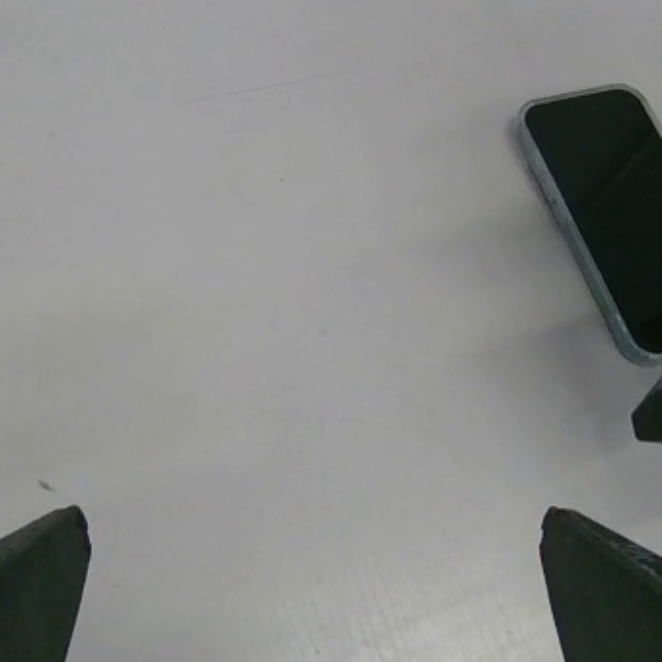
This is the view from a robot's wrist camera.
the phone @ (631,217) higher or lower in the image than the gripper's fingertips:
higher
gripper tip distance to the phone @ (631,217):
0.299 metres
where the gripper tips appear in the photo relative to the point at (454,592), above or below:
above
